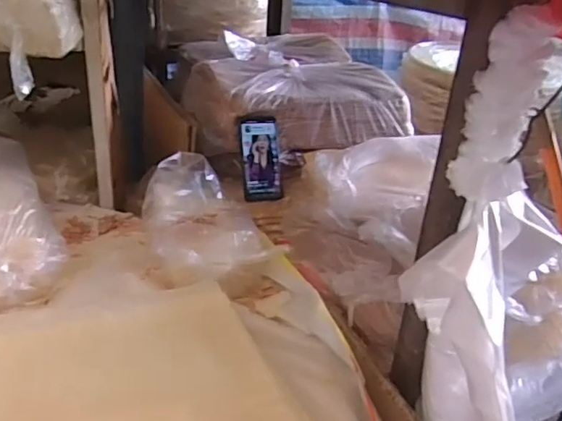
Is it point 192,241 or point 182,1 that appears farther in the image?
point 182,1

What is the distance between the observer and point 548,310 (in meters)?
0.650

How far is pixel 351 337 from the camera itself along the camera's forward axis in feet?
2.112

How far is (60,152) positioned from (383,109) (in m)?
0.693

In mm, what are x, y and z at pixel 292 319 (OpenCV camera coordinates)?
(15, 153, 746)

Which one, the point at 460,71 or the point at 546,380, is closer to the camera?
the point at 460,71

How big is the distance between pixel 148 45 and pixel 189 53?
0.173 meters

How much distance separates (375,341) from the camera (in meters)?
0.681

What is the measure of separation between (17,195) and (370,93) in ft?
2.417

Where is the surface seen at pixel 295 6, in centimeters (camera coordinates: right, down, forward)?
(7.6, -106.7, 278.6)

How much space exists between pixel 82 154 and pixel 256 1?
0.984 m

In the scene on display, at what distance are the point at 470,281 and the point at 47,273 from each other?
1.898ft

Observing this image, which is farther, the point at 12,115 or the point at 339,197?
the point at 12,115

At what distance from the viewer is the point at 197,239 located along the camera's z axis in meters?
0.751

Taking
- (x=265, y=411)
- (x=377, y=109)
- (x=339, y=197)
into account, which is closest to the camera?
(x=265, y=411)

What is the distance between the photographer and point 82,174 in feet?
3.434

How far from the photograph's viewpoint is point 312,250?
837mm

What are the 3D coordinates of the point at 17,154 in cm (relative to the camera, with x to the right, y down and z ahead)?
(-44.0, -9.4, 85.9)

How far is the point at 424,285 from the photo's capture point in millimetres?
478

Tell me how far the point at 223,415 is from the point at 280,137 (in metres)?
0.653

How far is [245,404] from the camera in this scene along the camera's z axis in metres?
0.522

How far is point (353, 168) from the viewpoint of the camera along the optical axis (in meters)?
1.008

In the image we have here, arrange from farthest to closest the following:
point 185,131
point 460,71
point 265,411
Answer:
point 185,131, point 265,411, point 460,71
